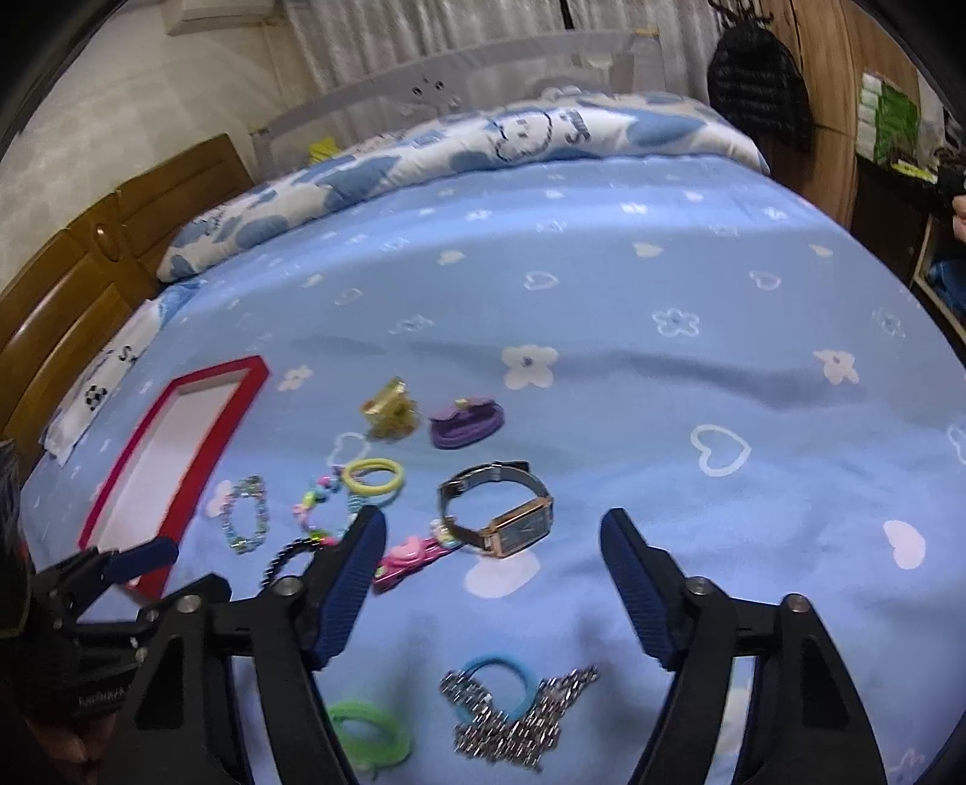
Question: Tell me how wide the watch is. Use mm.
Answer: About 56 millimetres

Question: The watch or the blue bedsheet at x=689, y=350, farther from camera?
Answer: The blue bedsheet

